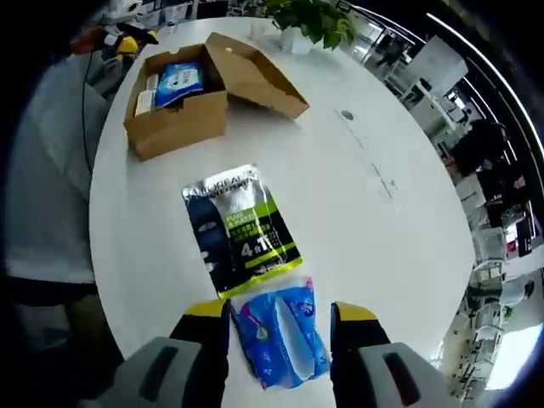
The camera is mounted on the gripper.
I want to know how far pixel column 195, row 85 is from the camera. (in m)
0.264 m
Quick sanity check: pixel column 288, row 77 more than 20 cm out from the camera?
Yes
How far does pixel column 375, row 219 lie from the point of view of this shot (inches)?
11.9 in
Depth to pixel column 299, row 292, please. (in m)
0.175 m
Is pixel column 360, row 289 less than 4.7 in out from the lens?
No
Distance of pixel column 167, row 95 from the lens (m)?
0.245 m
